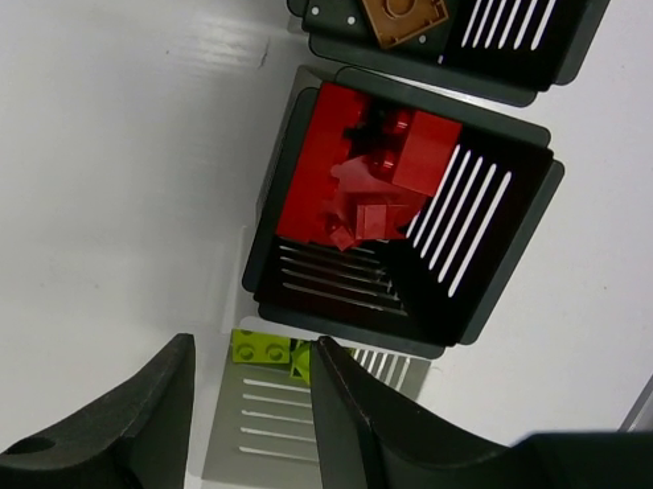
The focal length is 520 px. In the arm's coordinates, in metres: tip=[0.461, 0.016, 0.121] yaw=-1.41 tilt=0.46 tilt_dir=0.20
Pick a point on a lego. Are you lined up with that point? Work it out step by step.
Lego: pixel (402, 8)
Spot straight below the gripper: (253, 295)
Offset right in the image ≈ 0.064 m
Offset up in the image ≈ 0.095 m
Image right, in the arm's axes = (cos(yaw), sin(yaw)) = (cos(-1.41), sin(-1.41)) = (0.160, -0.987)
Image up, in the arm's axes = (-sin(yaw), cos(yaw)) = (0.987, 0.160)
Move = offset right × image right + offset up × image up = 0.064 × (0.160, -0.987) + 0.095 × (0.987, 0.160) = (0.104, -0.048) m
New position = tip + move = (0.461, 0.016) + (0.104, -0.048) = (0.565, -0.032) m
Distance to move = √(0.104² + (-0.048)²) = 0.115 m
Lined up (within 0.02 m)? 0.115 ≥ 0.02, so no
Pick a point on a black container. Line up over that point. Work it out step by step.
Black container: pixel (517, 38)
Spot straight below the gripper: (253, 295)
Offset right in the image ≈ 0.088 m
Offset up in the image ≈ 0.082 m
Image right, in the arm's axes = (cos(yaw), sin(yaw)) = (cos(-1.41), sin(-1.41)) = (0.160, -0.987)
Image up, in the arm's axes = (-sin(yaw), cos(yaw)) = (0.987, 0.160)
Move = offset right × image right + offset up × image up = 0.088 × (0.160, -0.987) + 0.082 × (0.987, 0.160) = (0.095, -0.074) m
New position = tip + move = (0.461, 0.016) + (0.095, -0.074) = (0.556, -0.058) m
Distance to move = √(0.095² + (-0.074)²) = 0.120 m
Lined up to begin with (within 0.02 m)? 0.120 ≥ 0.02, so no
